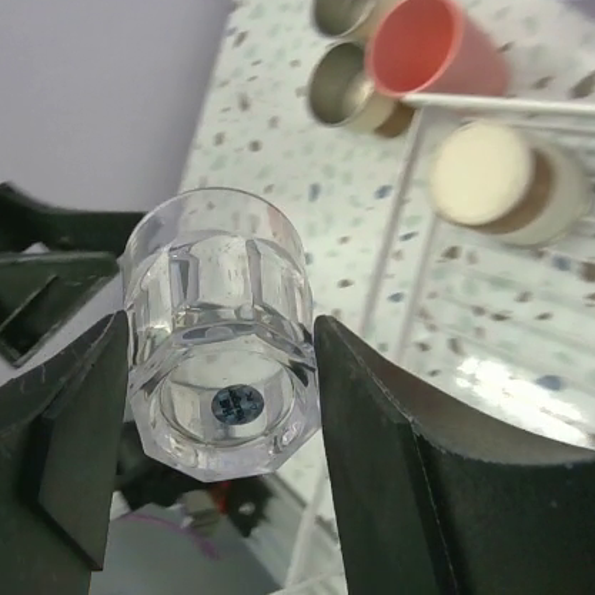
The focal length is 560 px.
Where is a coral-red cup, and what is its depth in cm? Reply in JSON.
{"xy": [427, 49], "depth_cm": 45.7}
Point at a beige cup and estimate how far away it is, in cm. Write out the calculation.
Pixel: (338, 89)
Edges: (320, 61), (382, 136)
Size in pixels = √((382 − 320)² + (136 − 61)²) = 97 px
Real size ≈ 9.0 cm
Distance = focal length × real size / size in pixels = 560 × 9.0 / 97 = 52.0 cm
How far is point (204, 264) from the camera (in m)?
0.139
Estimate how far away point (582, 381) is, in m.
0.400
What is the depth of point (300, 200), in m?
0.632
